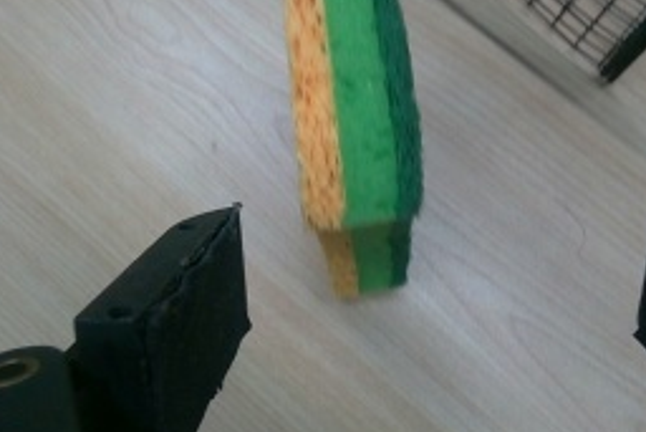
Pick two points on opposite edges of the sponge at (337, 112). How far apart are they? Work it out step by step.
True span ~ 2.6 cm
Endpoints: (292, 116), (418, 105)
Apparent span = sqrt((418 - 292)**2 + (116 - 105)**2) = 126 px
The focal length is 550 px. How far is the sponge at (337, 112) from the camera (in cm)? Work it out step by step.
Distance from the camera = focal length * true span / apparent span = 550 * 2.6 / 126 = 11.3 cm
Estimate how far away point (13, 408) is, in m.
0.057
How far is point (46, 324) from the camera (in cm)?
19.0
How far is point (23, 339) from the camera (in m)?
0.188
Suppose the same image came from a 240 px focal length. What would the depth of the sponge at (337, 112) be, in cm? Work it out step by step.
Distance from the camera = focal length * true span / apparent span = 240 * 2.6 / 126 = 5.0 cm
